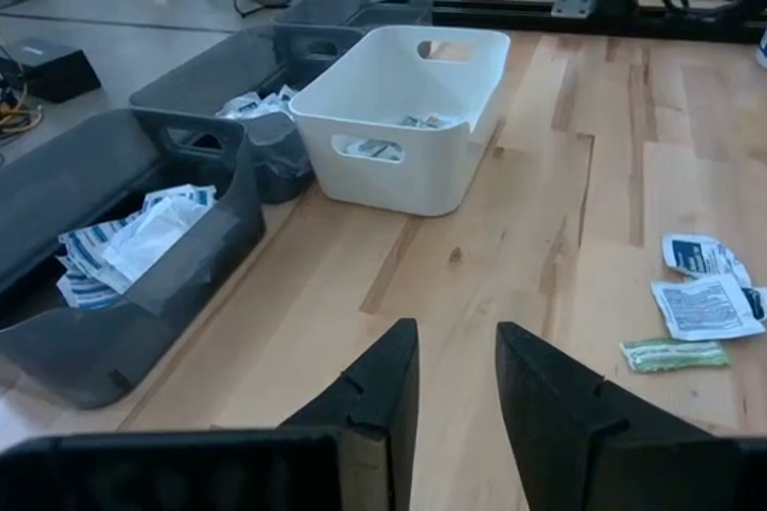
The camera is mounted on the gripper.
**Question:** Sliding the camera sideways to get the white packet at [703, 305] out of the shot quickest, which way should it move, right or left?
**Answer:** left

**Question:** Is 'go right' good advice for getting the gripper to the white packet at [703, 305], judging by the camera view?
**Answer:** yes

